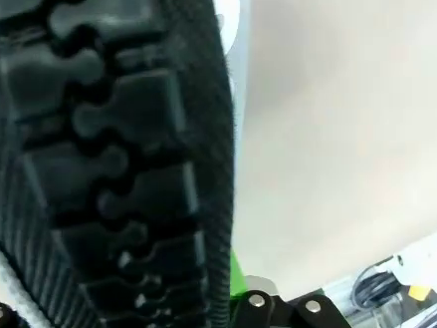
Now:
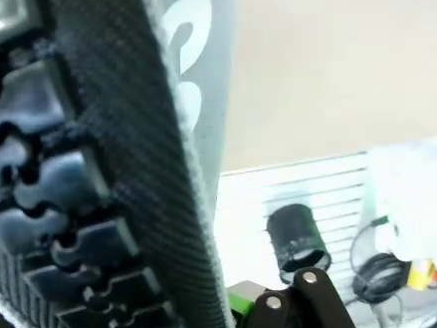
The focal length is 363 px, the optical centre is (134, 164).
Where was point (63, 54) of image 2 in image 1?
moved
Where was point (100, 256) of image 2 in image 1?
moved
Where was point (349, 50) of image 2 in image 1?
[401, 170]
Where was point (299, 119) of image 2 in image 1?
[321, 257]
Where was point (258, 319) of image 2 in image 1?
on the gripper
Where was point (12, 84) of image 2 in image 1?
moved
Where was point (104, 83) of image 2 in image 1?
moved
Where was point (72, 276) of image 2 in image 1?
moved
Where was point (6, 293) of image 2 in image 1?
moved
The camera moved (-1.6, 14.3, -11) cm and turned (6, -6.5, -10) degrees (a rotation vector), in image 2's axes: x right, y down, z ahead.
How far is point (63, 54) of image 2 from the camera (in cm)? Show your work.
Match in image 1: it moved, so can't triangulate
Depth ≈ 5.3 cm
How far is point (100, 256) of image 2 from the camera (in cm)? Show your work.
Match in image 1: it moved, so can't triangulate
Depth ≈ 6.2 cm
